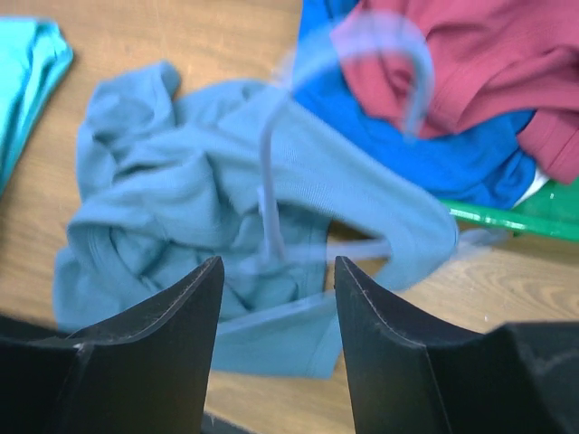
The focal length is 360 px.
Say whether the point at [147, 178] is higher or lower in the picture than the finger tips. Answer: higher
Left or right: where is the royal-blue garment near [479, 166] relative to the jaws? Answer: right
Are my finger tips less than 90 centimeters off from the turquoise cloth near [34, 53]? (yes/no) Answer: yes
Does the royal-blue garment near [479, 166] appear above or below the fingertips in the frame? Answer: above
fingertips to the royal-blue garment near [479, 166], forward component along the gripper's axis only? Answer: 124 millimeters
